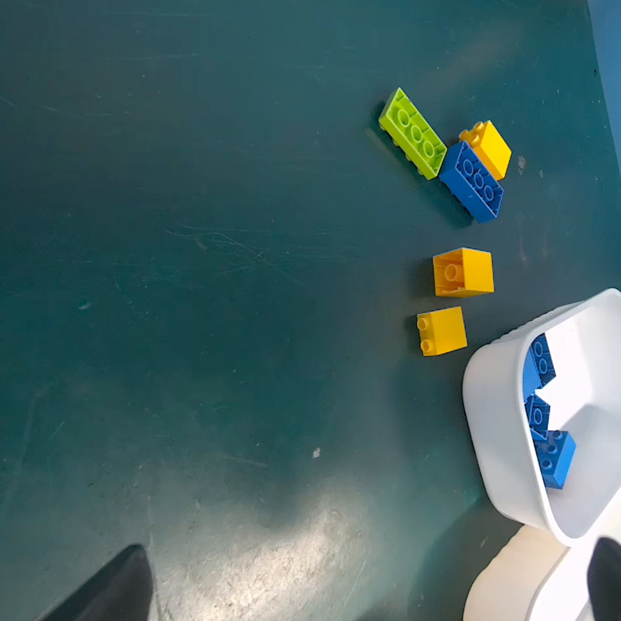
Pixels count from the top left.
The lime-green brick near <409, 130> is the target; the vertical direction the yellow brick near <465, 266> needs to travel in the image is up.
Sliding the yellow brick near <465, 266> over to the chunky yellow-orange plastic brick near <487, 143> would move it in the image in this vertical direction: up.
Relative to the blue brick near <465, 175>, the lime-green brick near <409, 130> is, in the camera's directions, 50 mm to the left, 25 mm up and 31 mm back.
